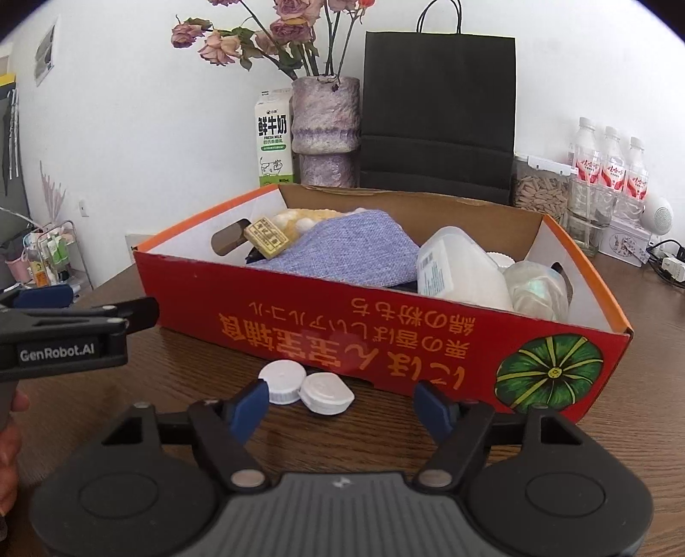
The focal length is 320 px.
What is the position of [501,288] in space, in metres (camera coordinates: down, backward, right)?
(-0.013, -0.181, 0.098)

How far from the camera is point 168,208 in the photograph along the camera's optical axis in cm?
87.0

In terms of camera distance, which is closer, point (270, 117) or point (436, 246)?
point (436, 246)

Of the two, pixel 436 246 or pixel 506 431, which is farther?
pixel 436 246

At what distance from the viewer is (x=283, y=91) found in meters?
0.520

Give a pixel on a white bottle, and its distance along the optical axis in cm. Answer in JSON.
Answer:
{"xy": [458, 269], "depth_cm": 17.1}

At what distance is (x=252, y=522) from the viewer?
0.139 feet

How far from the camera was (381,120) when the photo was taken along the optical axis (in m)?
0.457

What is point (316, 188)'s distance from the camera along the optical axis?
368 millimetres

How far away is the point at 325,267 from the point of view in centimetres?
23.2

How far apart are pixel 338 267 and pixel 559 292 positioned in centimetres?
16.0

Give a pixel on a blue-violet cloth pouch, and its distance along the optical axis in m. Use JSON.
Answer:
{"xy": [355, 253], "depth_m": 0.246}

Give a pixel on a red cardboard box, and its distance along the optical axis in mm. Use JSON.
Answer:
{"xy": [342, 312], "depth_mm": 159}

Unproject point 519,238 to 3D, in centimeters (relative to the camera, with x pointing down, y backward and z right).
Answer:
(-7.9, -31.0, 19.5)

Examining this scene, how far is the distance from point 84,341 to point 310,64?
1.794ft

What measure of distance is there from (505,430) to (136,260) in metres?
0.252

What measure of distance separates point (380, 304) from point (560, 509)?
118mm

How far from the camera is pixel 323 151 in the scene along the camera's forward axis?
0.511 metres

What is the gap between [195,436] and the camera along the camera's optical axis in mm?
71

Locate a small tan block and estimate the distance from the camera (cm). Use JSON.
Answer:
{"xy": [268, 238], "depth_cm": 23.9}

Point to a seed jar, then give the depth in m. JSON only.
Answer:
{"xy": [541, 190], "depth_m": 0.419}

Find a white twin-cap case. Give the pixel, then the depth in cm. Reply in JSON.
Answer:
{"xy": [306, 387], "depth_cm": 16.9}

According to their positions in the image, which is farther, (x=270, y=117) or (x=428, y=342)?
(x=270, y=117)
